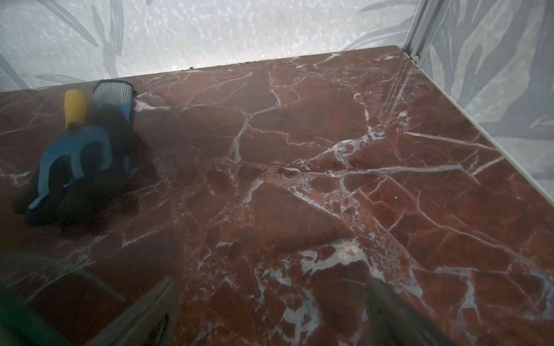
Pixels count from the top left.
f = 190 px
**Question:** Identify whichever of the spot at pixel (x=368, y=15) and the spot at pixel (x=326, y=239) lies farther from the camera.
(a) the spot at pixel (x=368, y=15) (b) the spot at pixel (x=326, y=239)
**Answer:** (a)

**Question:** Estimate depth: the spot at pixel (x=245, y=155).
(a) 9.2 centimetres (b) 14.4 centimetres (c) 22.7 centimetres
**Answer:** (c)

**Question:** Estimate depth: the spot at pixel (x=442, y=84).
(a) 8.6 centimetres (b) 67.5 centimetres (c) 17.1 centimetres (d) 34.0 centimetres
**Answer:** (d)

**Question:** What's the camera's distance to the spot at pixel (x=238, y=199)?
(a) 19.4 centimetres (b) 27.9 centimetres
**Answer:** (a)

